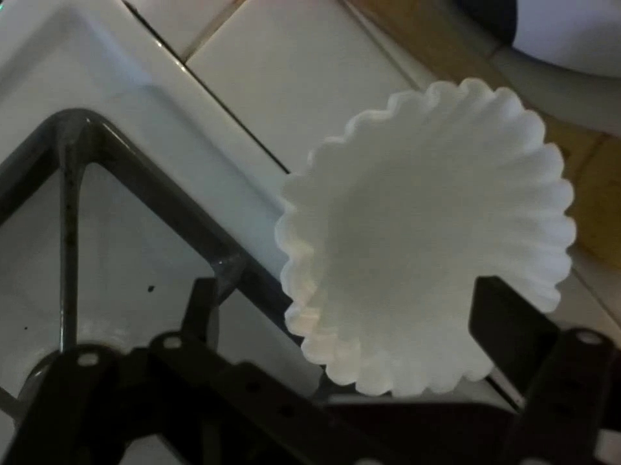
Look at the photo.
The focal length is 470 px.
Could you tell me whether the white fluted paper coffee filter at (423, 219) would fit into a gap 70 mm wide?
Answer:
no
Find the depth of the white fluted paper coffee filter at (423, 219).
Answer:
From where the picture was taken, the white fluted paper coffee filter at (423, 219) is about 27.1 cm away.
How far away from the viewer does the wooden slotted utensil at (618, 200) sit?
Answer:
Relative to the camera, the wooden slotted utensil at (618, 200) sits at a depth of 28.2 cm.
